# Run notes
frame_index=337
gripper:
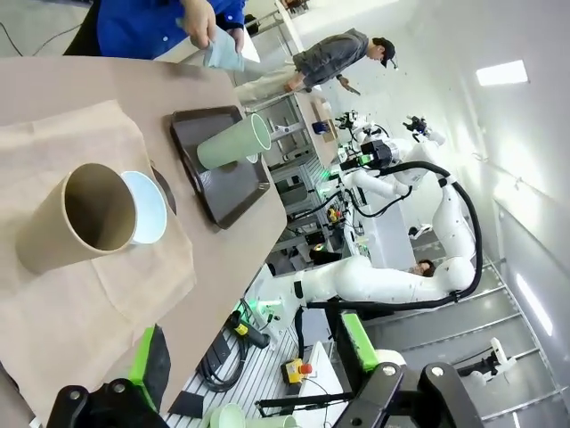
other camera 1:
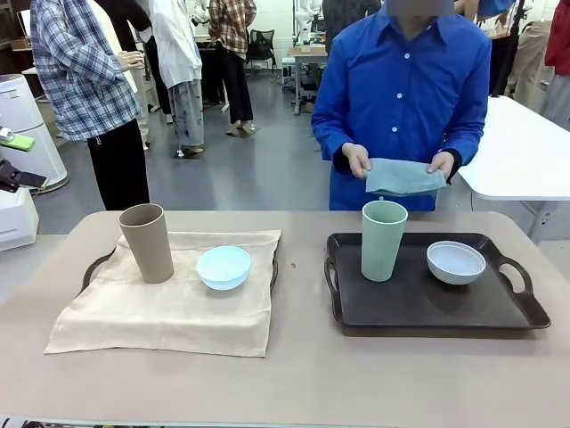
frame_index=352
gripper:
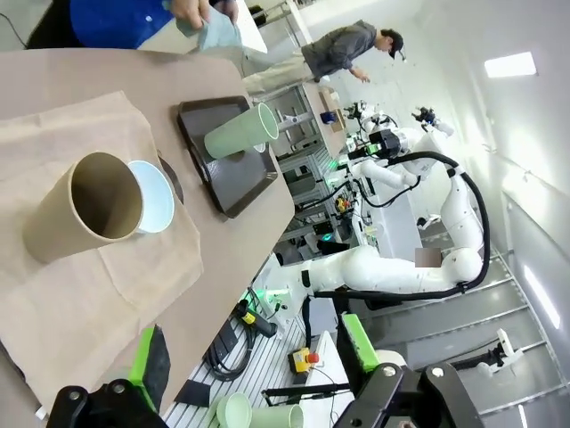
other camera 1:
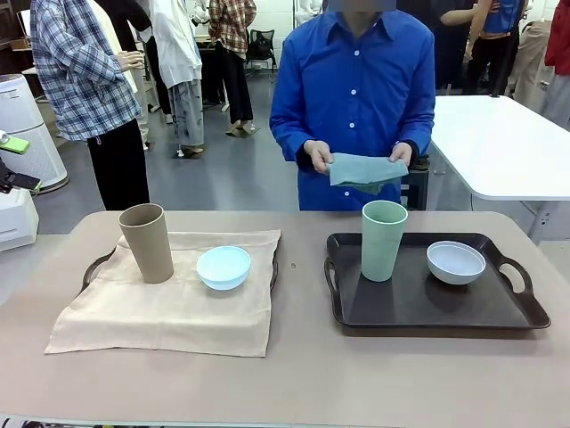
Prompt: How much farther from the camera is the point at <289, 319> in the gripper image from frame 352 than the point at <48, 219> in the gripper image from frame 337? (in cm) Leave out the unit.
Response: 88

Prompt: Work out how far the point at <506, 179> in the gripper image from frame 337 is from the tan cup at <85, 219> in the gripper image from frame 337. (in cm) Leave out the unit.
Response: 357

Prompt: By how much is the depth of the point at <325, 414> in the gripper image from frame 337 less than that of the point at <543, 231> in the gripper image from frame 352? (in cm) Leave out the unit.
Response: 117

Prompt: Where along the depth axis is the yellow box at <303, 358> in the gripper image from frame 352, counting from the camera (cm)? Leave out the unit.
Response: 111

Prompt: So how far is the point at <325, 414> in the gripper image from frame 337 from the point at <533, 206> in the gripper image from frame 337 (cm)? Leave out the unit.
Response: 259

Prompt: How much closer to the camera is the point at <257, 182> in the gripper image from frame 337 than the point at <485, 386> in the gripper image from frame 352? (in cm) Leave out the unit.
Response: 115

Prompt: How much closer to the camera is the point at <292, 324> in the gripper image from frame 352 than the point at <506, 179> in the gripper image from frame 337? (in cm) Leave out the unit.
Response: 152

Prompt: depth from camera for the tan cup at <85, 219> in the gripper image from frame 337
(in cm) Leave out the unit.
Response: 32

